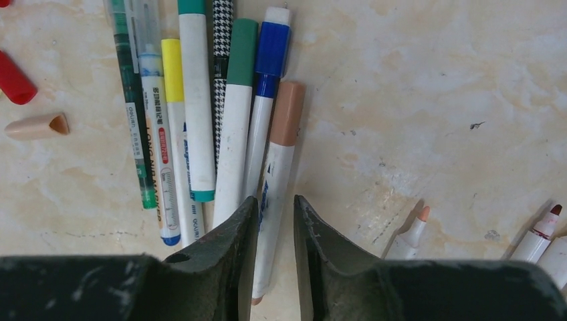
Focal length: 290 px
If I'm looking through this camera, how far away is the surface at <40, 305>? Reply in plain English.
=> The distance from the camera to the surface at <40, 305> is 3.0 cm.
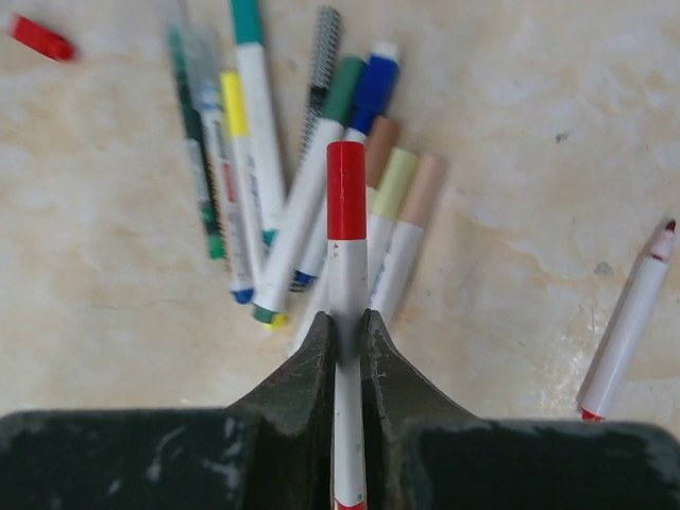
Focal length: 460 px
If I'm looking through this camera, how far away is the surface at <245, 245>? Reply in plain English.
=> The distance from the camera to the surface at <245, 245> is 21.8 cm.
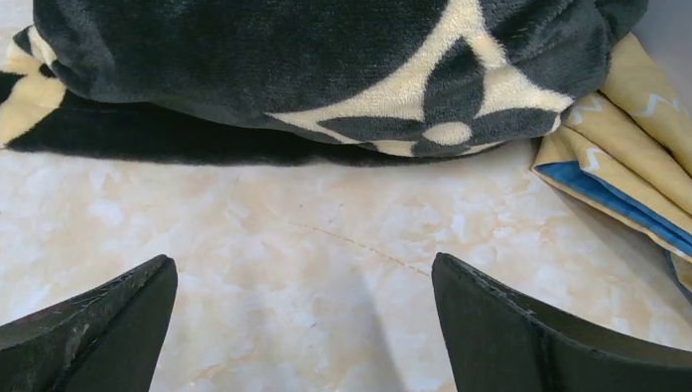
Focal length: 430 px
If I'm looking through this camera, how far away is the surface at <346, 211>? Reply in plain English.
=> The distance from the camera to the surface at <346, 211> is 25.2 cm.
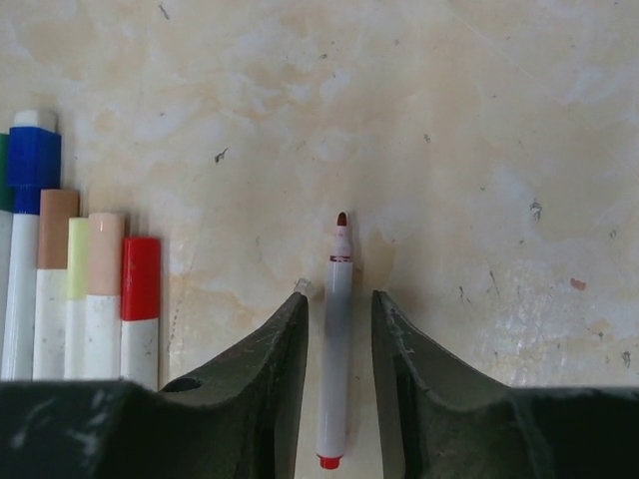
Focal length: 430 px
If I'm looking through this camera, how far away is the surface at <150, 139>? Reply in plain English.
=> The distance from the camera to the surface at <150, 139> is 17.2 cm.
